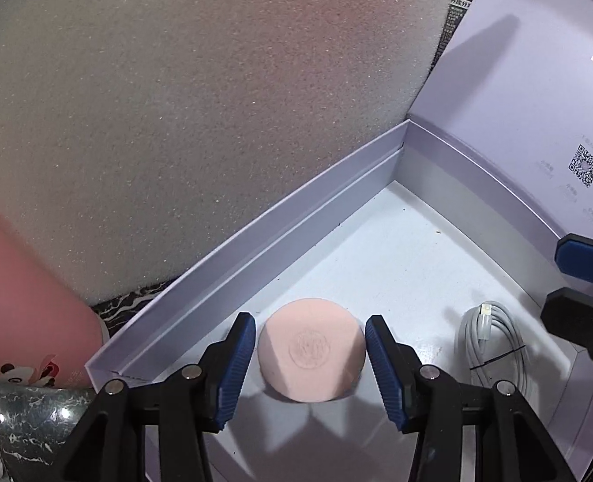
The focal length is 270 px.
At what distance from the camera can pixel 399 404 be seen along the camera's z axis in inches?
2.59

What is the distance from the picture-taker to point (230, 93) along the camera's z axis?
9.4 cm

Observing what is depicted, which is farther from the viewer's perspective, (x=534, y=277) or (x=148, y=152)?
(x=534, y=277)

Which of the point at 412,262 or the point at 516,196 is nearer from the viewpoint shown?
the point at 516,196

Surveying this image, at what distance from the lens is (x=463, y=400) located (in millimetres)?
62

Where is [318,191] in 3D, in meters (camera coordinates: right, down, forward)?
(0.010, -0.024, 0.129)

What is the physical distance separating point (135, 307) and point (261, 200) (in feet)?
0.362

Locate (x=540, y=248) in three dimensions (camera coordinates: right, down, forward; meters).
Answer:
(0.143, 0.003, 0.111)

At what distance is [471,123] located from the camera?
0.122m

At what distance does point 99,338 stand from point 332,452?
0.151 metres

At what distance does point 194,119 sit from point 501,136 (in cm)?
15.7

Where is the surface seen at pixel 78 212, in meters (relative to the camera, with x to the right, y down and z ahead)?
(-0.104, -0.015, 0.098)

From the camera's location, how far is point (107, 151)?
0.086m

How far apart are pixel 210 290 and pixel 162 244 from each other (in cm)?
4.8

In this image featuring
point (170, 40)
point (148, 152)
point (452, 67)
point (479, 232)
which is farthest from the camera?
point (479, 232)

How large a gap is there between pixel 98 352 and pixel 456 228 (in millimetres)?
217

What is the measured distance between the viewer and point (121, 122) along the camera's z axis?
0.081 meters

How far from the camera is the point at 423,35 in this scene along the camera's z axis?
0.329 ft

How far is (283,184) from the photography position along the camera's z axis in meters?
0.145

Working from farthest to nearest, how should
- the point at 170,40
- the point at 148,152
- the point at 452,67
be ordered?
the point at 452,67
the point at 148,152
the point at 170,40

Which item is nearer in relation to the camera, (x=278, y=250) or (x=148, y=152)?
(x=148, y=152)

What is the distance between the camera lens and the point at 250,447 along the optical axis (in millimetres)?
108

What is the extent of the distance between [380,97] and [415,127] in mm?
34
